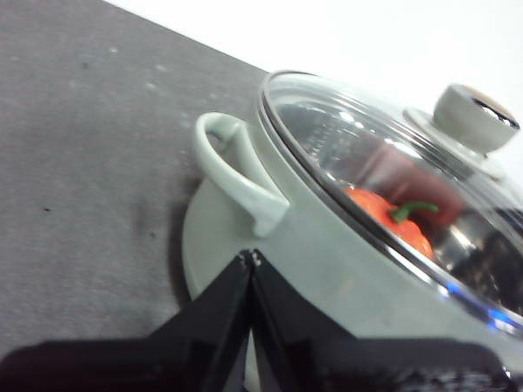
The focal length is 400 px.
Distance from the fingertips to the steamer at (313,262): 6 centimeters.
